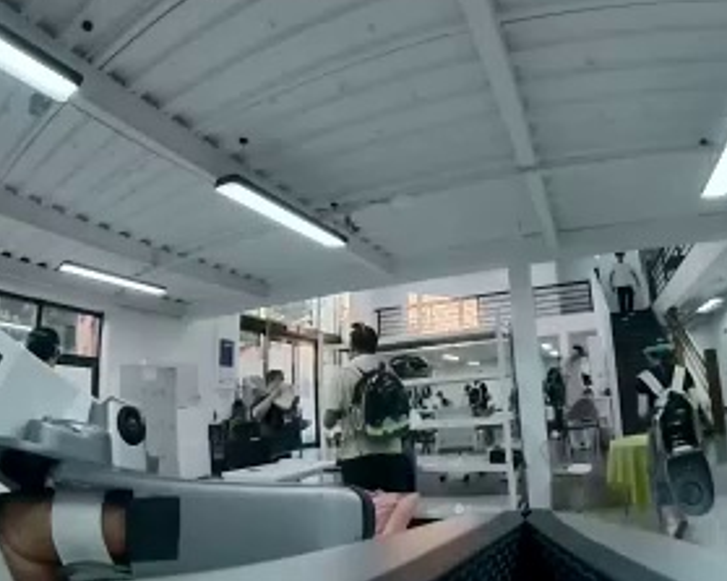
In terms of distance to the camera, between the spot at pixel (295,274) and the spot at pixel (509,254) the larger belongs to the spot at pixel (295,274).
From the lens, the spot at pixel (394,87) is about 2.17 m away.
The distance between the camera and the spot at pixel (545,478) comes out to 3.29 m.
